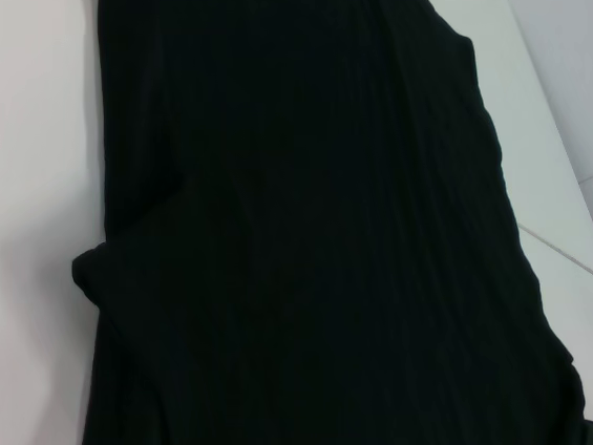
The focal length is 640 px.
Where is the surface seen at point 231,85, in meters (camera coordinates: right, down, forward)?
(-0.037, -0.077, 0.360)

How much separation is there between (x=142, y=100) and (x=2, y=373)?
0.139 m

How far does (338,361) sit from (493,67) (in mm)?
640

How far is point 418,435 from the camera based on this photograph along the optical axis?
35.9 centimetres

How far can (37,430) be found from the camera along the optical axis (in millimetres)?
203

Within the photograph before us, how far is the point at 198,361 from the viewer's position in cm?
25.2

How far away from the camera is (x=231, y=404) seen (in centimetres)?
25.9

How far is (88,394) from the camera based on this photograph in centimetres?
22.2

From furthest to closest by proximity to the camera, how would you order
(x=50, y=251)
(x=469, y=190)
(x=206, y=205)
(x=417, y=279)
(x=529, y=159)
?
(x=529, y=159), (x=469, y=190), (x=417, y=279), (x=206, y=205), (x=50, y=251)

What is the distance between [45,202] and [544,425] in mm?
414

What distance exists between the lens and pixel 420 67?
61.3 cm

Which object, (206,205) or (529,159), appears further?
(529,159)

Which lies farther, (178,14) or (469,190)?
(469,190)

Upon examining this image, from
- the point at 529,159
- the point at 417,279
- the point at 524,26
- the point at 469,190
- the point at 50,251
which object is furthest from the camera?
the point at 524,26

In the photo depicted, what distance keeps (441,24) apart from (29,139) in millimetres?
579

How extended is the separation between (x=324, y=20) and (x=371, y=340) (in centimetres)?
26.1

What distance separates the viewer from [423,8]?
70.0 cm

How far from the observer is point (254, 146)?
0.351m

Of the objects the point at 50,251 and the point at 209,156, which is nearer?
the point at 50,251

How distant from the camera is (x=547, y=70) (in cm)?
105.6

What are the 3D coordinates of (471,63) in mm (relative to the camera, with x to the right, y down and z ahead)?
(203, -184, 749)

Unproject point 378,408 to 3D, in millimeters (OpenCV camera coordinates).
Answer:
(43, 99, 340)

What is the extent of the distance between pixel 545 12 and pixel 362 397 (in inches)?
37.19
